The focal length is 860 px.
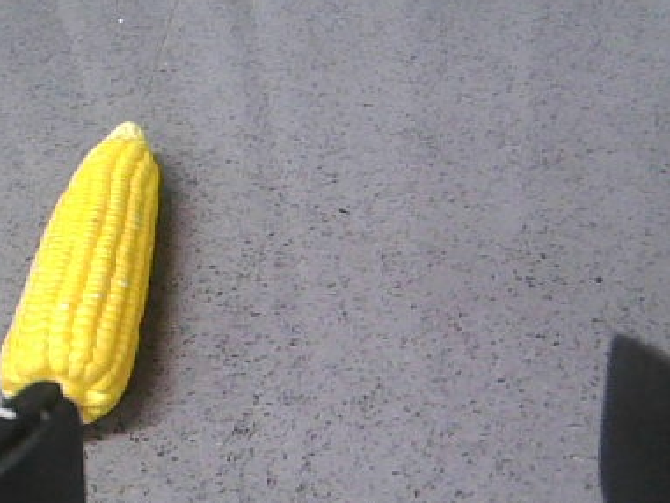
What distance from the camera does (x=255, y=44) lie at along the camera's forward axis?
0.569m

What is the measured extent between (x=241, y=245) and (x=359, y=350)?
90mm

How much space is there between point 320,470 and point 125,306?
101mm

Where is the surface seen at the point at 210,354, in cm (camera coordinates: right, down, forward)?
(-5.3, 4.4, 37.3)

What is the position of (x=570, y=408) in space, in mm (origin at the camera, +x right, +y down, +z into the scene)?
(91, 60, 340)

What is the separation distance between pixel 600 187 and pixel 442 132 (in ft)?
0.302

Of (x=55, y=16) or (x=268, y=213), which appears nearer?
(x=268, y=213)

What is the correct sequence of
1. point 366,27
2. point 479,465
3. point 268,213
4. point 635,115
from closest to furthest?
point 479,465 < point 268,213 < point 635,115 < point 366,27

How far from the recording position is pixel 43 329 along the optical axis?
0.327 m

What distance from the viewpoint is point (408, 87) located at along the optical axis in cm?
51.6

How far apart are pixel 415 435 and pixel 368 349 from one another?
0.047 metres

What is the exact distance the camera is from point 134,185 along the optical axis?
401 millimetres

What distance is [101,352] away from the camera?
0.326 metres

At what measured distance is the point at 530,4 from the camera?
22.71 inches

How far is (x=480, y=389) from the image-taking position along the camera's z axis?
349 mm

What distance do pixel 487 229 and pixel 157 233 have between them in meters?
0.164

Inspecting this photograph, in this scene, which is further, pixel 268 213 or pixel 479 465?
pixel 268 213

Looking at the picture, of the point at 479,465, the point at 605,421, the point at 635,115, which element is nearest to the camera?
the point at 605,421

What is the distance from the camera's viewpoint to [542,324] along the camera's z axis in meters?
0.371

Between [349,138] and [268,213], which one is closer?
[268,213]

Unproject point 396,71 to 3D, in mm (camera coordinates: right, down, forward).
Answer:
(38, -111, 529)

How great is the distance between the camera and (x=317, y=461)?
331 millimetres

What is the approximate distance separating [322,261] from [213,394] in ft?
0.286
